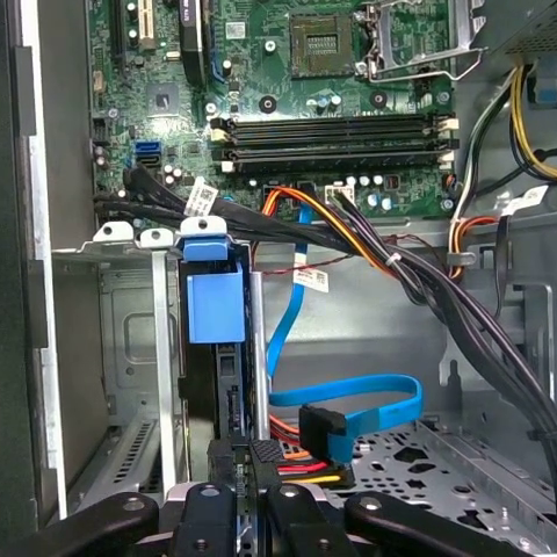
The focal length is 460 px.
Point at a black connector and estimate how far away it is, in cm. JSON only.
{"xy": [319, 422], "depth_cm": 17.2}
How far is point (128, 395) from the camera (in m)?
0.332
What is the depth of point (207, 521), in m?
0.096
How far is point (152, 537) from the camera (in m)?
0.099
